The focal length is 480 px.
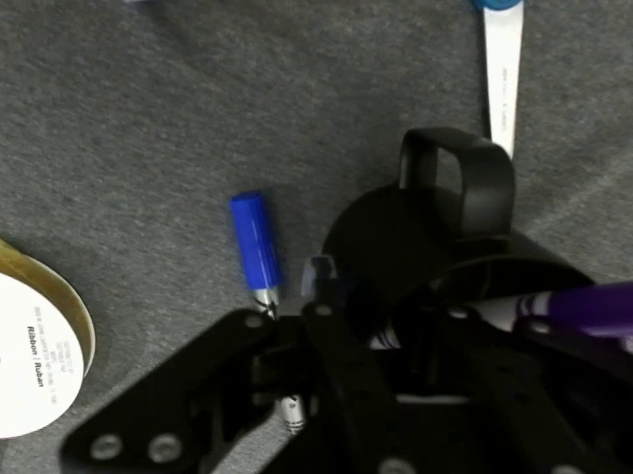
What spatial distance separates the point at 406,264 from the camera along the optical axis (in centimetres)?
15.7

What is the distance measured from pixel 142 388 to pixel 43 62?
177mm

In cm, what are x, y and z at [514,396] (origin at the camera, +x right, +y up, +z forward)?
(3.6, -2.9, 9.2)

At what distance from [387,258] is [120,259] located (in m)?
0.145

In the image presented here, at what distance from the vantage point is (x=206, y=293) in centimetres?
25.4

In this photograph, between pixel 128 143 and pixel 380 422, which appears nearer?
pixel 380 422

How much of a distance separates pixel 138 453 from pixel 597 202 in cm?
25.5

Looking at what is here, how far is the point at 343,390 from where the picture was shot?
0.090m

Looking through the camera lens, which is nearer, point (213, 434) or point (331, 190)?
point (213, 434)

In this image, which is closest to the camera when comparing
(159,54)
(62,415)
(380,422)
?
(380,422)

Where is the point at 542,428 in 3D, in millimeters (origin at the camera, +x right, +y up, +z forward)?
(36, -31, 81)

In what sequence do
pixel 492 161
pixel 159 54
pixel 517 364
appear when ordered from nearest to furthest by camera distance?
pixel 517 364 < pixel 492 161 < pixel 159 54

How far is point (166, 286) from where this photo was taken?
0.250 meters

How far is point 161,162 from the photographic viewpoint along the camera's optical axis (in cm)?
22.8

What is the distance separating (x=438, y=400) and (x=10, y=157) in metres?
0.216

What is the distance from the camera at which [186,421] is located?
87 millimetres

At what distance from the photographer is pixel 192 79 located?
0.217 m

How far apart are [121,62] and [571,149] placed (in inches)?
8.58

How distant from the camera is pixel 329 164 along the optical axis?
9.44 inches

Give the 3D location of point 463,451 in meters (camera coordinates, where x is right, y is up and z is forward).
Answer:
(0.025, -0.037, 0.086)

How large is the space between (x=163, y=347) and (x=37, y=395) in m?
0.066

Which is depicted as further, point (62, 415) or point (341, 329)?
point (62, 415)

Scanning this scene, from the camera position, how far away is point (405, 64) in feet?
0.749
